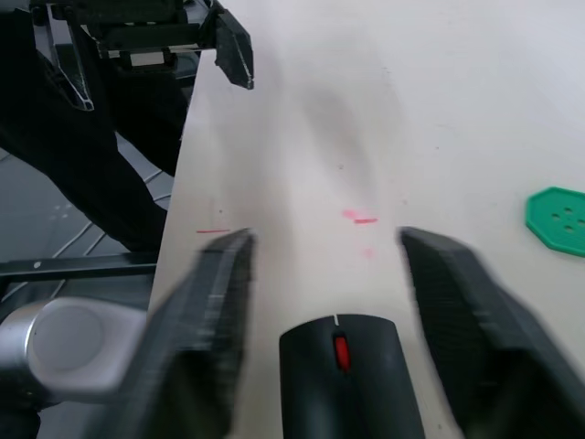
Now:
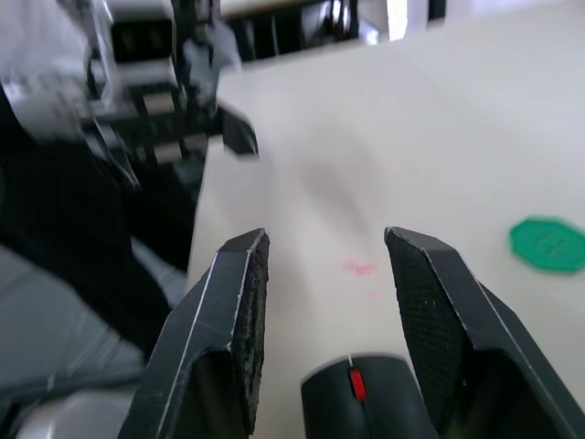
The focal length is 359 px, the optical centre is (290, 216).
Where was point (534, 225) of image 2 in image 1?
[555, 199]
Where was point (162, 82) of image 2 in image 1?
out of view
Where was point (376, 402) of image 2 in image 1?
[358, 376]
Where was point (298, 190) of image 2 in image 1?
[301, 118]
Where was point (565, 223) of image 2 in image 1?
out of view
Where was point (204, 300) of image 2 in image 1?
on the gripper
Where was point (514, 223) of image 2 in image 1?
[533, 193]
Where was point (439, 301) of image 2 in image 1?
on the gripper
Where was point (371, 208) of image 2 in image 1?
[380, 152]
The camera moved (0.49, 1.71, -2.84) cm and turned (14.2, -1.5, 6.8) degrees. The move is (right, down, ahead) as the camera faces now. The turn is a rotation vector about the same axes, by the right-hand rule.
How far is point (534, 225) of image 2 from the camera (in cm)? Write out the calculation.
Same point in image 1: (555, 199)
Lens distortion: too large to triangulate
Estimated depth: about 24.5 cm
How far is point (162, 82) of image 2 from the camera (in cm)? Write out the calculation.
Same point in image 1: out of view, so can't triangulate
Estimated depth: about 25.1 cm
